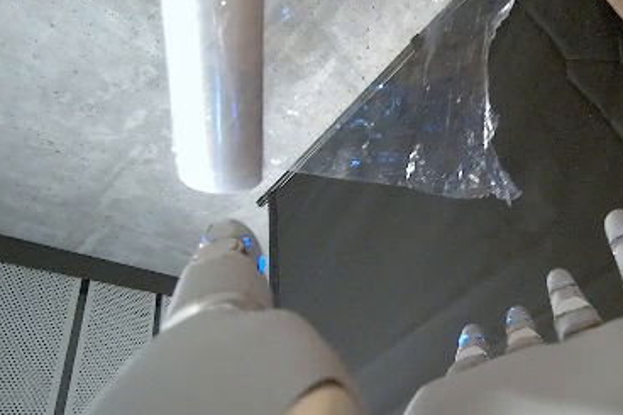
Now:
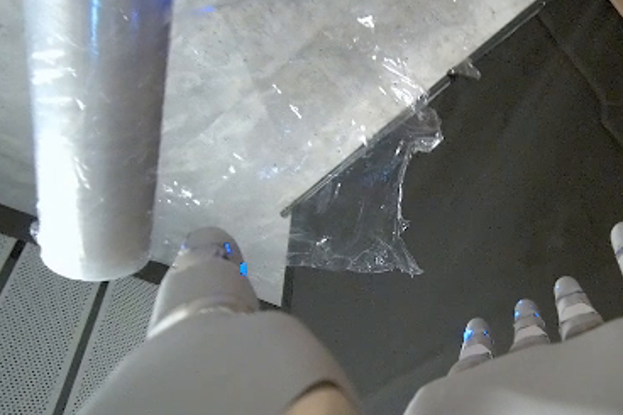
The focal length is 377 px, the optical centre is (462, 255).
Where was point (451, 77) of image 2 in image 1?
[415, 44]
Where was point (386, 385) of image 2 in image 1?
[383, 353]
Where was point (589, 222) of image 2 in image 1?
[564, 176]
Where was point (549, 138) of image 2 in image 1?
[517, 96]
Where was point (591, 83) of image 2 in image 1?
[554, 38]
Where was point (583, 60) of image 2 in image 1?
[544, 15]
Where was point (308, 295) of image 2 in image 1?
[296, 279]
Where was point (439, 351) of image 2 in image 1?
[430, 314]
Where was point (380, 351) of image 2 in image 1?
[373, 323]
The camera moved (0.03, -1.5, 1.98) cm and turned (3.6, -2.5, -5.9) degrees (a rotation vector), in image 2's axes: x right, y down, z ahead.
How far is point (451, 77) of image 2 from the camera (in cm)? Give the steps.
Match in image 1: (415, 44)
Lens distortion: small, but non-square pixels can throw off triangulation
Estimated depth ≈ 88.9 cm
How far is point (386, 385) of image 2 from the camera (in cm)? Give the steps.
Match in image 1: (383, 353)
Lens distortion: small, but non-square pixels can throw off triangulation
Estimated depth ≈ 60.8 cm
